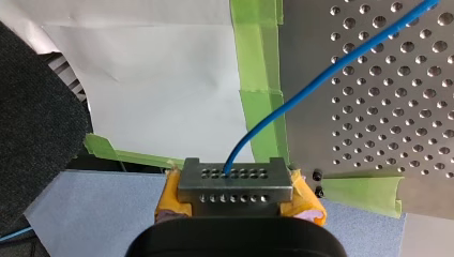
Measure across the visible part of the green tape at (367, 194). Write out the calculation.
Actual span ≈ 7.2 cm
Opposite edges: (326, 197), (395, 197)
Span in the image = 395 - 326 = 69 px
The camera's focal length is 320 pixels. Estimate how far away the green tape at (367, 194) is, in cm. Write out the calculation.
Depth = focal length × actual span / span in the image = 320 × 7.2 / 69 = 33.4 cm
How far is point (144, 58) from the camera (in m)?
0.353
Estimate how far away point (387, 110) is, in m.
0.277
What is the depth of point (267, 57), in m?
0.285
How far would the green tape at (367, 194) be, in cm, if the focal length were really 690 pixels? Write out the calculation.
Depth = focal length × actual span / span in the image = 690 × 7.2 / 69 = 72.0 cm
